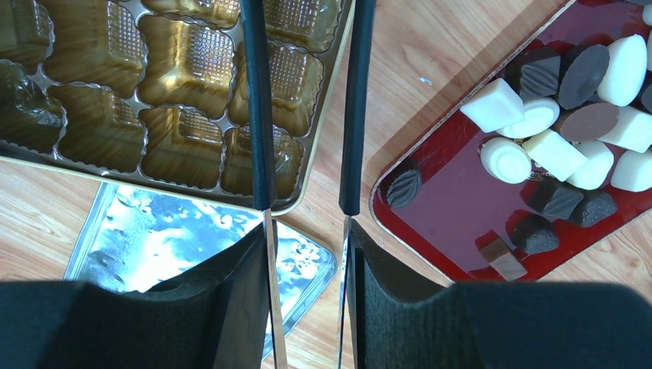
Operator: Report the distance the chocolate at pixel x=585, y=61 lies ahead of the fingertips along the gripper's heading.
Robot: 3.7 inches
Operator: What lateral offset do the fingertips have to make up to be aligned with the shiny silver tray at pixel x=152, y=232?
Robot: Left 5.1 inches
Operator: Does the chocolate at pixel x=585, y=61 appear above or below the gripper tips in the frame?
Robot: Above
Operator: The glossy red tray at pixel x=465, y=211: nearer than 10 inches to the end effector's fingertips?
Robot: Yes
